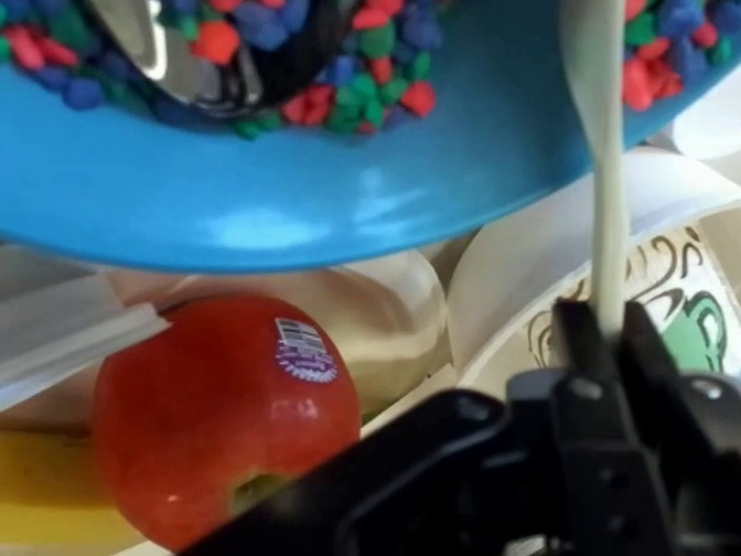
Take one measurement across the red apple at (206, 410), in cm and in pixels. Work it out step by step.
Actual size ≈ 7.0 cm
Endpoints: (102, 476), (327, 336)
Size in the image = sqrt((327 - 102)^2 + (476 - 336)^2) = 265 px
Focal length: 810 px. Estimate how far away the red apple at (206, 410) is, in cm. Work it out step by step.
Depth = focal length * actual size / size in the image = 810 * 7.0 / 265 = 21.4 cm
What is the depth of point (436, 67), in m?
0.162
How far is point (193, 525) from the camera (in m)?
0.217
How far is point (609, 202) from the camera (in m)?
0.147
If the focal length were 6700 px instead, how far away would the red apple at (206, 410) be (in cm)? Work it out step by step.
Depth = focal length * actual size / size in the image = 6700 * 7.0 / 265 = 177.0 cm
